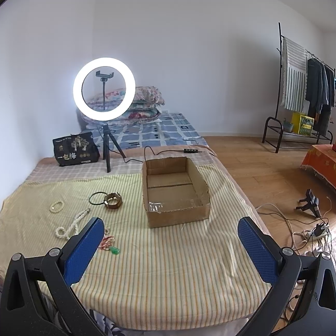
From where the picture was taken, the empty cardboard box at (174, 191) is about 501 mm away.
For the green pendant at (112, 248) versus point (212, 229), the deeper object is point (212, 229).
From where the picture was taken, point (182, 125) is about 1292 mm away.
